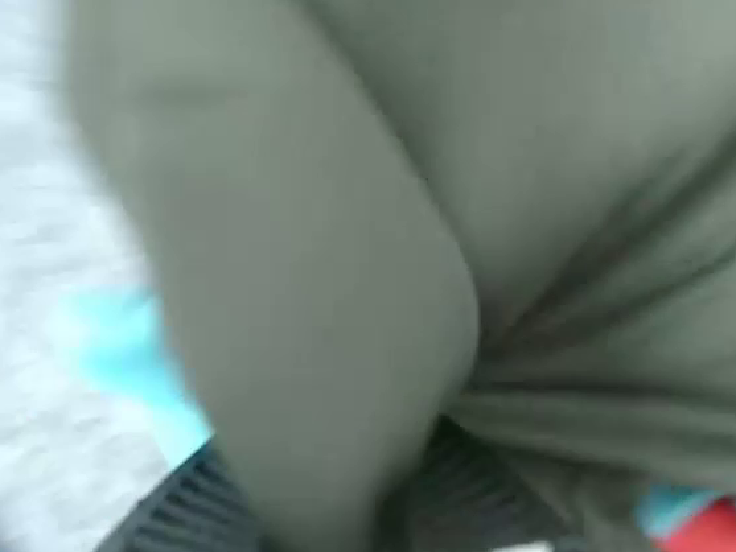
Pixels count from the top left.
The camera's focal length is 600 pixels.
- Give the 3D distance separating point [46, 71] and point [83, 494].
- around 13.5 cm
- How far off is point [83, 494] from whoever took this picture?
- around 20.0 cm
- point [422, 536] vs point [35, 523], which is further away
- point [35, 523]
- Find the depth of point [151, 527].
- around 8.5 cm
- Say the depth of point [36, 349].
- around 19.3 cm
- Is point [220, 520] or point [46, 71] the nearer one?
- point [220, 520]
